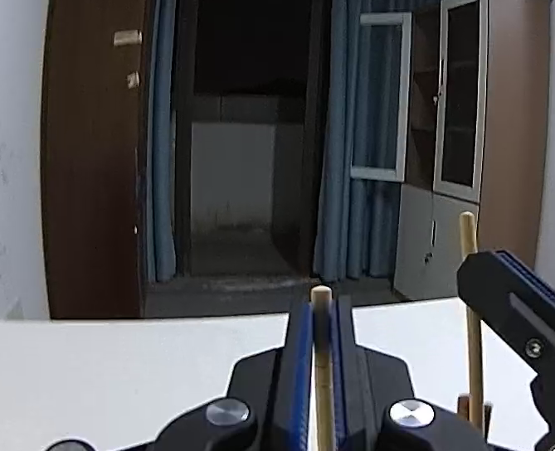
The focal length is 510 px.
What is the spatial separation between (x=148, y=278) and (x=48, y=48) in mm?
1623

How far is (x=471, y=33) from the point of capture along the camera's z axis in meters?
2.21

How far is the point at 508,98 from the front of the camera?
216.8cm

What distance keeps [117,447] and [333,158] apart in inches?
110.50

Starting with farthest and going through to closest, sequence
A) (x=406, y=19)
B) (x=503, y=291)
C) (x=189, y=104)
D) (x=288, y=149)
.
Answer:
(x=288, y=149) → (x=189, y=104) → (x=406, y=19) → (x=503, y=291)

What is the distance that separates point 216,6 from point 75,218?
68.90 inches

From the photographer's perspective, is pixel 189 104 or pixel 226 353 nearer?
pixel 226 353

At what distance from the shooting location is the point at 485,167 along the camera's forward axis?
221.9cm

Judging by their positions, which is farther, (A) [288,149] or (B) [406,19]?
(A) [288,149]

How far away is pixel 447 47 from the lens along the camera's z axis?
244.9 centimetres

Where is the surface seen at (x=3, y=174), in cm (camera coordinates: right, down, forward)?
(-98.0, -16.6, 163.3)

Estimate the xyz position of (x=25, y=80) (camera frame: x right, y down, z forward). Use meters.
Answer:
(-1.014, -0.556, 1.801)

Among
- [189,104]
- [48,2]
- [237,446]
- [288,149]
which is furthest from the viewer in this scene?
[288,149]

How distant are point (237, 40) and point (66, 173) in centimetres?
161.7

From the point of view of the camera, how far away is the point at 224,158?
12.002 feet

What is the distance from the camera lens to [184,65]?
121.76 inches

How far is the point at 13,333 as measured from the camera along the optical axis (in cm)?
76.9

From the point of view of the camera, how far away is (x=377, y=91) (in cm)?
312.6

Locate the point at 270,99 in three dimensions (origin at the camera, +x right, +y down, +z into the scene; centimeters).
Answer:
(-6.0, -89.1, 357.5)

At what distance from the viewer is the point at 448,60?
8.052 ft

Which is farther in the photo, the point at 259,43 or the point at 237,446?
the point at 259,43

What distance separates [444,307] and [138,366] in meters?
0.57

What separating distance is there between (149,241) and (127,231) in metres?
0.92
